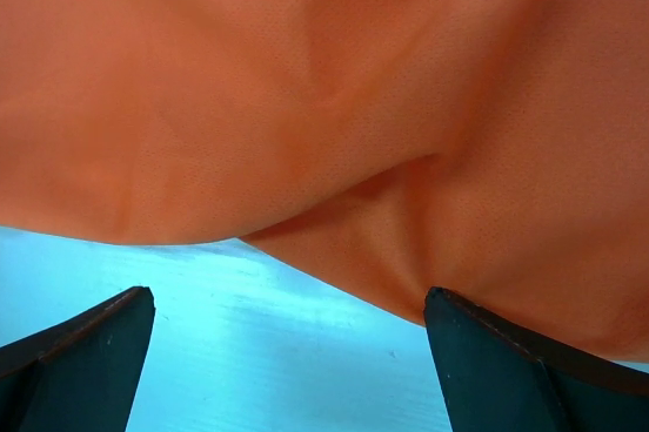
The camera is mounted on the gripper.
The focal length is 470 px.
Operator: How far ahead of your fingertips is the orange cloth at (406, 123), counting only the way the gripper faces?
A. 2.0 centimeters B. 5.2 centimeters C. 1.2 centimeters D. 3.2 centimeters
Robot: D.
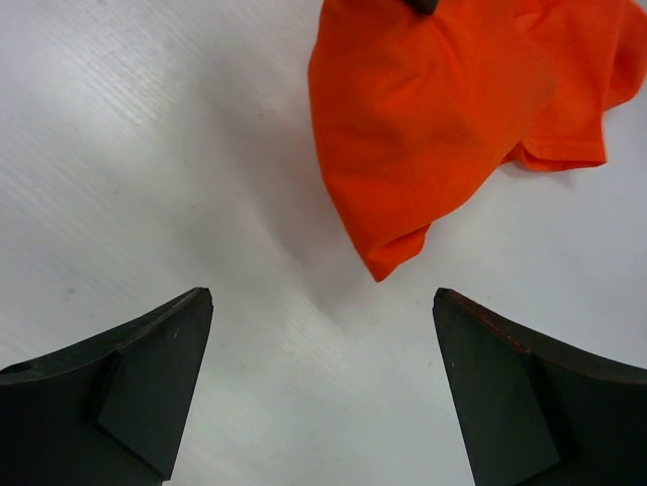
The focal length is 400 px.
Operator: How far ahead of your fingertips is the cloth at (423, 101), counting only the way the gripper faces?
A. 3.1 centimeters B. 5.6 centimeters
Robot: B.
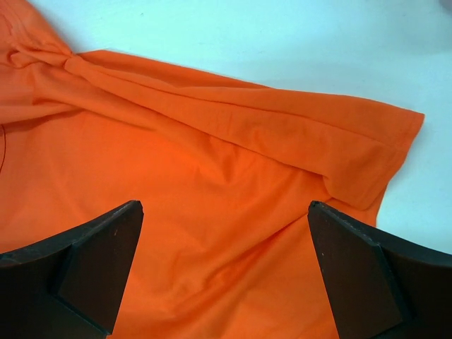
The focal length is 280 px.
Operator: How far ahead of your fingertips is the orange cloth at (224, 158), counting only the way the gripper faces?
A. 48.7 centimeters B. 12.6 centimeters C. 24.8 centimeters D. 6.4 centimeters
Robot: B.
